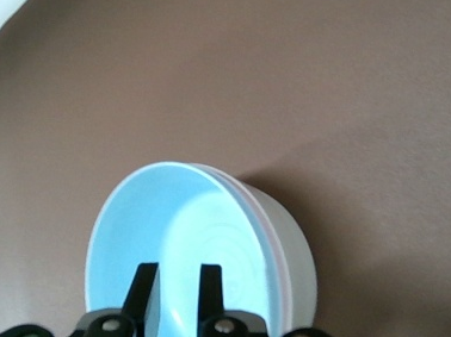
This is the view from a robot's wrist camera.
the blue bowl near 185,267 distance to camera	0.263 meters.
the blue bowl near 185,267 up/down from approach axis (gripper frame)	Down: 0.033 meters.
